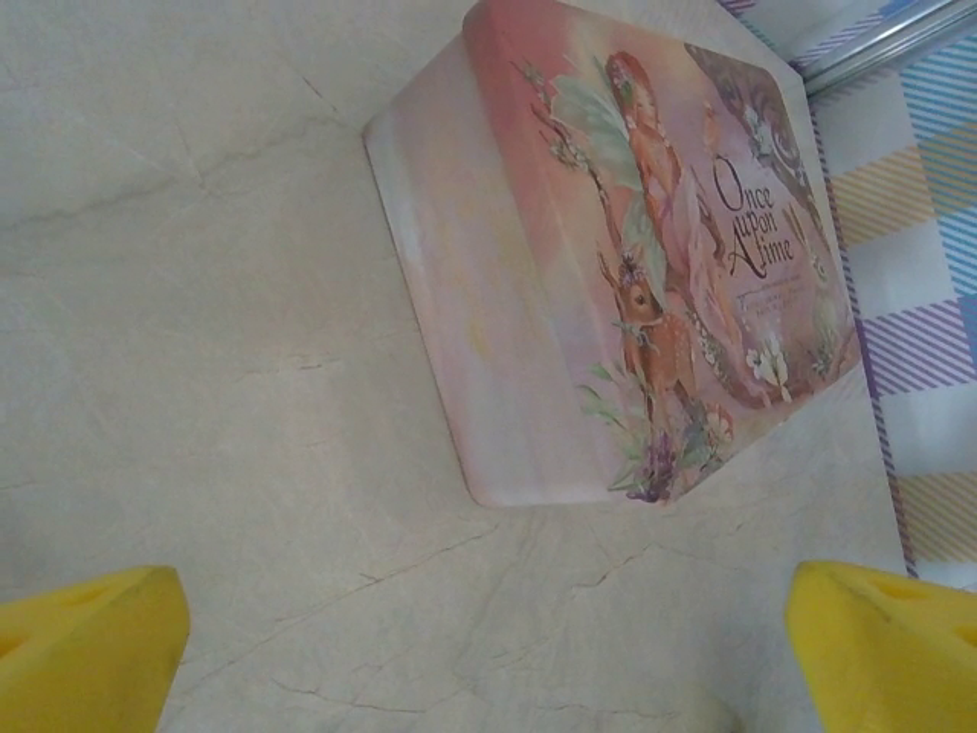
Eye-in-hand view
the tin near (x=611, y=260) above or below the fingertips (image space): above
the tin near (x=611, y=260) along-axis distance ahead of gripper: 12.6 centimeters
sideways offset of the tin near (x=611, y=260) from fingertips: right 4.3 centimeters
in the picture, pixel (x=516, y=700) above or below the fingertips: below
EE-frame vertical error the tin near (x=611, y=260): up 1.7 centimeters
